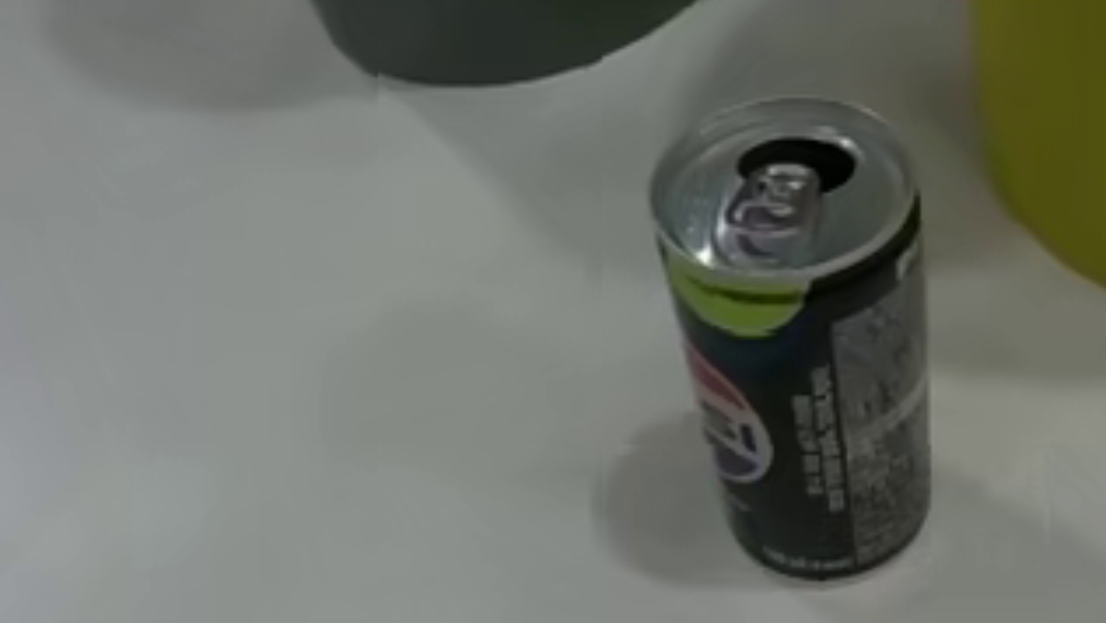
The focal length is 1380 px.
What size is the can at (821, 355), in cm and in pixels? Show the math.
Actual size ~ 11.0 cm
Endpoints: (760, 102), (873, 568)
Apparent size = sqrt((873 - 760)**2 + (568 - 102)**2) = 480 px
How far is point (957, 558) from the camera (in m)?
0.328
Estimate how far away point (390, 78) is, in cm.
48.4
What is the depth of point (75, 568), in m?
0.356
